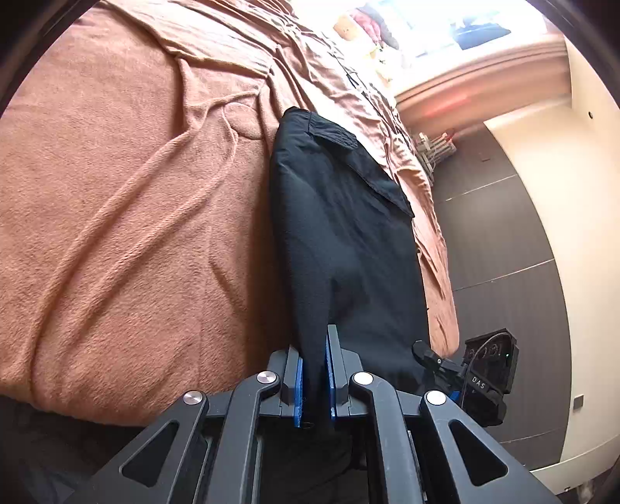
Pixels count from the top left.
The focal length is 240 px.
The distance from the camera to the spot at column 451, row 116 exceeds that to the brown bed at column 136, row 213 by 126.9 centimeters.
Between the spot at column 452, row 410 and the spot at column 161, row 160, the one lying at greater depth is the spot at column 161, row 160.
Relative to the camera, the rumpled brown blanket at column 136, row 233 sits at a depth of 10.1 centimeters.
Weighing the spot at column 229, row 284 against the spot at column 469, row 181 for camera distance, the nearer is the spot at column 229, row 284.
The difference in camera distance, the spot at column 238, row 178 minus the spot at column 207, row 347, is 5.0 centimeters.
